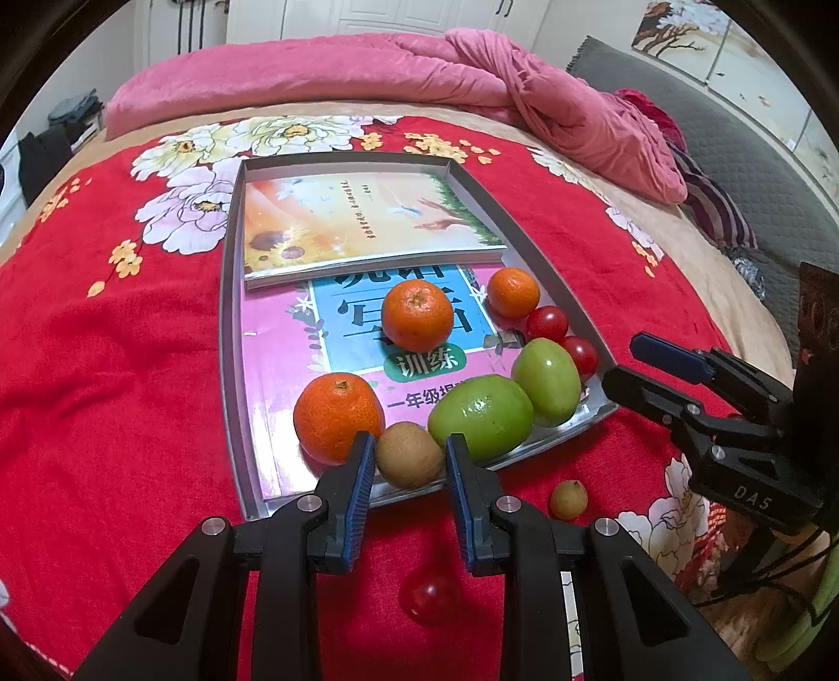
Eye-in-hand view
[request] How far back from the lens is the cherry tomato?
(A) 0.054 m
(B) 0.115 m
[reply] B
[request] Give the 3D distance separating the pink workbook at x=278, y=377 and the tangerine at x=339, y=417.
(A) 0.029 m
(B) 0.061 m
[reply] B
[request] Which is the more distant of the tangerine and the pink workbook?
(A) the tangerine
(B) the pink workbook
[reply] B
[request] Tell me how wide the kiwi is.
[reply] 0.024 m.
[request] Report the point-to-point distance between the cherry tomato at x=430, y=597 and the kiwi at x=409, y=454.
(A) 0.072 m
(B) 0.046 m
[reply] A
